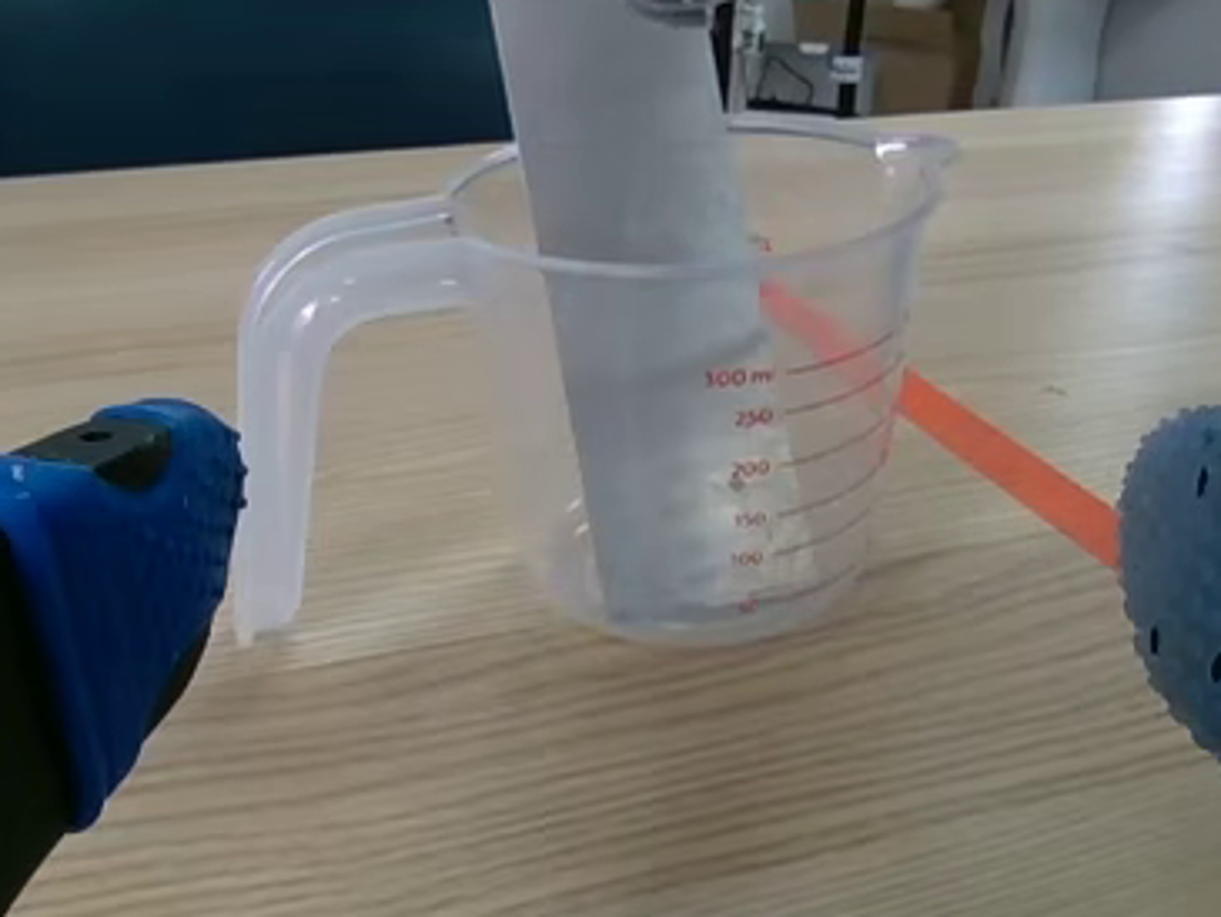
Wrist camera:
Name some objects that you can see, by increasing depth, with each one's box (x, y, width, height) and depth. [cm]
- clear plastic measuring cup: [234, 120, 723, 523]; 23.1 cm
- orange tape strip: [759, 281, 362, 288]; 32.7 cm

